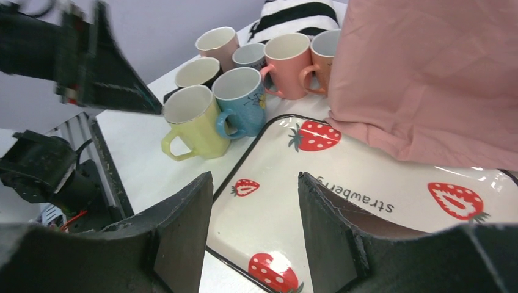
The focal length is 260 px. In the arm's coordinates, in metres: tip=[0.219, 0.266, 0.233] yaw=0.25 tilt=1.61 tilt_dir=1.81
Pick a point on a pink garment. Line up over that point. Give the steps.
Pink garment: pixel (427, 73)
Going straight down, the gripper lands at: (299, 281)
Gap right in the image ≈ 0.208 m
Gap up in the image ≈ 0.224 m
Image right, in the arm's axes = (cos(yaw), sin(yaw)) = (cos(0.25), sin(0.25)) = (0.969, 0.247)
Image up, in the arm's axes = (-sin(yaw), cos(yaw)) = (-0.247, 0.969)
Move = gap right × image right + gap up × image up = 0.208 × (0.969, 0.247) + 0.224 × (-0.247, 0.969) = (0.146, 0.268) m
Target = tip + move = (0.219, 0.266) + (0.146, 0.268) = (0.365, 0.534) m
Length of the move = √(0.146² + 0.268²) = 0.305 m
Lined up before the move (within 0.02 m)? 0.305 ≥ 0.02, so no
